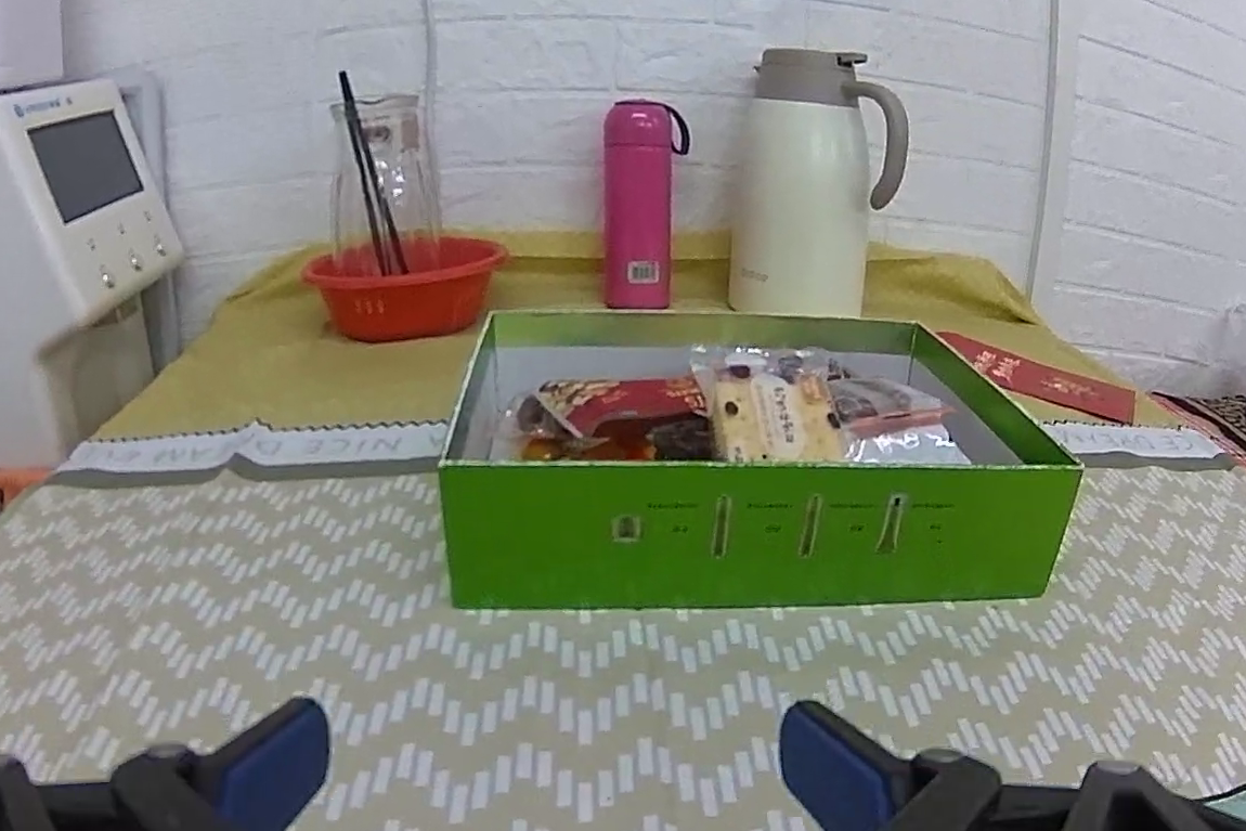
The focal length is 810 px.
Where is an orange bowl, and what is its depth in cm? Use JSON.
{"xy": [437, 300], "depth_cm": 64.2}
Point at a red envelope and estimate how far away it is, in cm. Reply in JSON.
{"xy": [1045, 388], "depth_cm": 57.8}
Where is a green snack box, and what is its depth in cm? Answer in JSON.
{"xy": [575, 534], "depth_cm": 32.0}
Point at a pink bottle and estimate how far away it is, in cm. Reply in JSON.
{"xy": [636, 129], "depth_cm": 66.4}
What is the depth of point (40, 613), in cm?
33.1
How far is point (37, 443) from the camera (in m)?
0.620
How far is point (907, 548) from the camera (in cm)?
32.2
